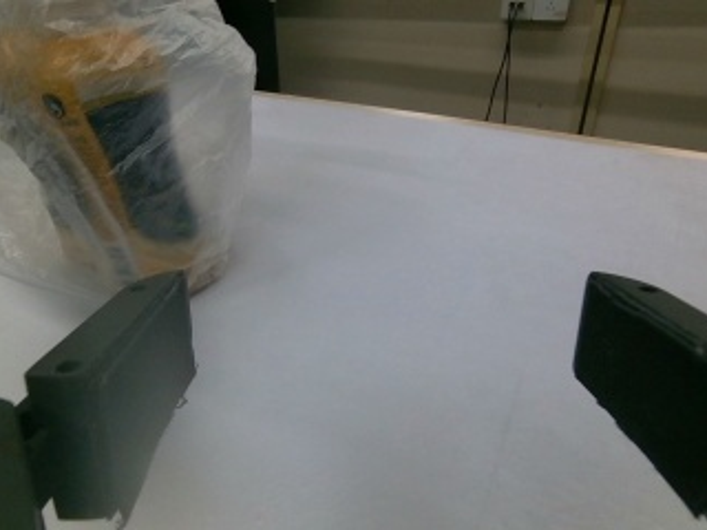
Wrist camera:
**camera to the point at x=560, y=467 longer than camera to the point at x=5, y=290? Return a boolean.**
False

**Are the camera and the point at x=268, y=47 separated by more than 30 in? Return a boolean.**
True

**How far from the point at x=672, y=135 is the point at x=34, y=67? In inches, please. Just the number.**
61.5

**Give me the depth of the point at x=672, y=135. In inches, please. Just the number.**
53.1

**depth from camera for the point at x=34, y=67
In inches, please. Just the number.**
7.9

